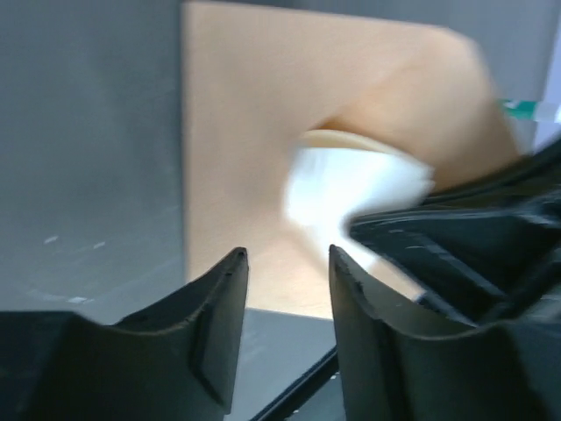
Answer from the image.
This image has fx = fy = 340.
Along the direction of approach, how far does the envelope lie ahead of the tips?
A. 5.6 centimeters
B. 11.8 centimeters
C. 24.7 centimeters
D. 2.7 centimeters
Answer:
A. 5.6 centimeters
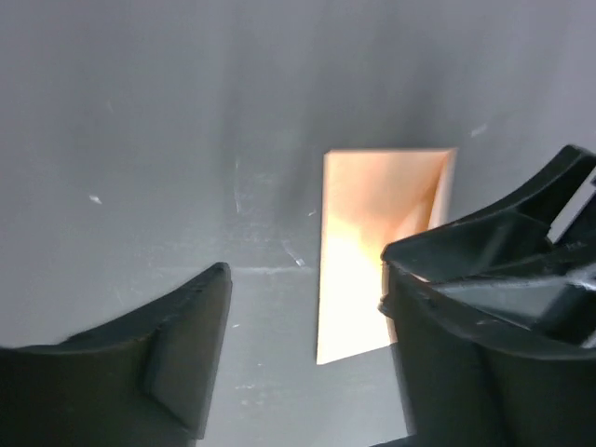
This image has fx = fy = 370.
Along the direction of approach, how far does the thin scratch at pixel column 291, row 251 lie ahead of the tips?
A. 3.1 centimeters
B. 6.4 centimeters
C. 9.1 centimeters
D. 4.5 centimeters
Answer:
B. 6.4 centimeters
